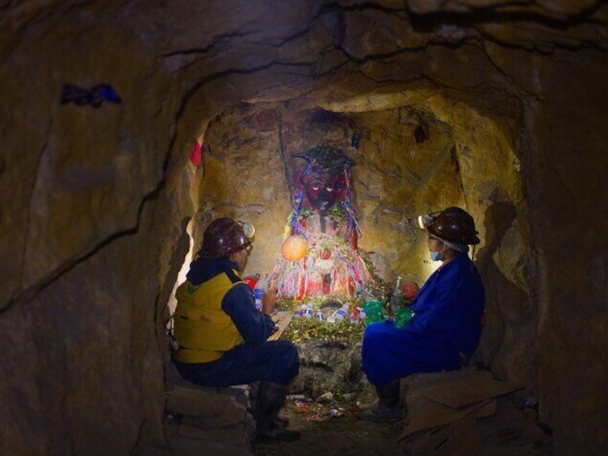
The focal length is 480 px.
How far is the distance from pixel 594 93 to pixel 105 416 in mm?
3974

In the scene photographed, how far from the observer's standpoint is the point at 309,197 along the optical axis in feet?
25.1

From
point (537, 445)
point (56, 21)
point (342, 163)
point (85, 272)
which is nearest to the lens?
point (56, 21)

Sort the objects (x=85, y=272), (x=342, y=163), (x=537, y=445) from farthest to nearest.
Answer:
(x=342, y=163) → (x=537, y=445) → (x=85, y=272)

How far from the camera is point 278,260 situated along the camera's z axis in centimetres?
773

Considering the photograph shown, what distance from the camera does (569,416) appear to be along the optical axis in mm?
3561

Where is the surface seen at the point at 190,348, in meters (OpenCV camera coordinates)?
(-0.97, 1.03, 4.15)

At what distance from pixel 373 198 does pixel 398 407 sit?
13.0 feet

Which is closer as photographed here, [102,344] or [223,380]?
[102,344]

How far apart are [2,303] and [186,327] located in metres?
1.85

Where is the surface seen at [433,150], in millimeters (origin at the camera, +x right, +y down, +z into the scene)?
(2002, -1195, 7491)

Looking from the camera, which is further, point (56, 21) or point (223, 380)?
point (223, 380)

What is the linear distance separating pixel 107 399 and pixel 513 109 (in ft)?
12.2

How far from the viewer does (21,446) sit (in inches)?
109

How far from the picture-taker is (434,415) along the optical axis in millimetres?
4047

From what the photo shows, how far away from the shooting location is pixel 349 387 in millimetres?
5612

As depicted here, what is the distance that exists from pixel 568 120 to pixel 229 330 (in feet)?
10.1

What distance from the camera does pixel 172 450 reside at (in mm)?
3548

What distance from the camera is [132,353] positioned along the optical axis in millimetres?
3275

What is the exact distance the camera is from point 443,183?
7.34m

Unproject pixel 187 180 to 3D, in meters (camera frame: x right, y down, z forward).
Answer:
(-1.05, -0.43, 4.37)

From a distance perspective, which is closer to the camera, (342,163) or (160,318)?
(160,318)

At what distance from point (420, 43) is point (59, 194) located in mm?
2535
